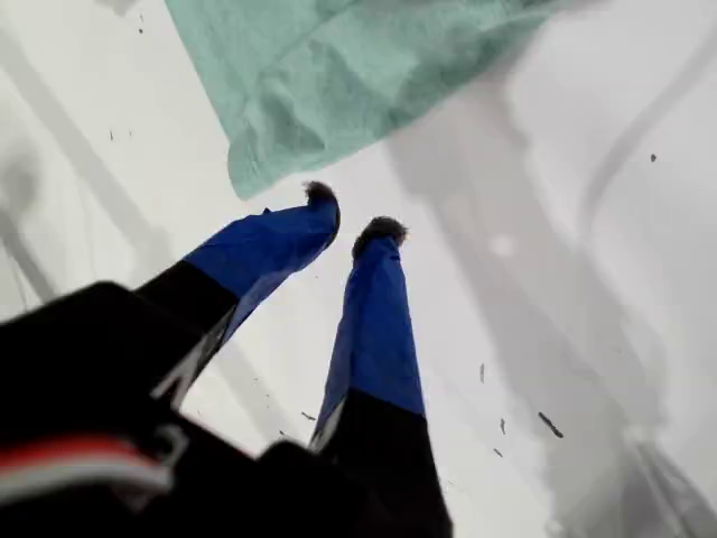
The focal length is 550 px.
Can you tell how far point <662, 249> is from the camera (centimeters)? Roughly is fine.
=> 24 cm
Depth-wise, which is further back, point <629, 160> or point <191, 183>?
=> Point <191, 183>
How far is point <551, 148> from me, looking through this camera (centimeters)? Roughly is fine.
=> 25 cm
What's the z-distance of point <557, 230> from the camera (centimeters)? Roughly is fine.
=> 26 cm
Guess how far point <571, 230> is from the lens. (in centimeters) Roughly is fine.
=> 26 cm
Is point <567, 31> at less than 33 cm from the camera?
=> Yes
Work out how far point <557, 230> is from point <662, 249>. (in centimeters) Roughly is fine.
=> 4 cm
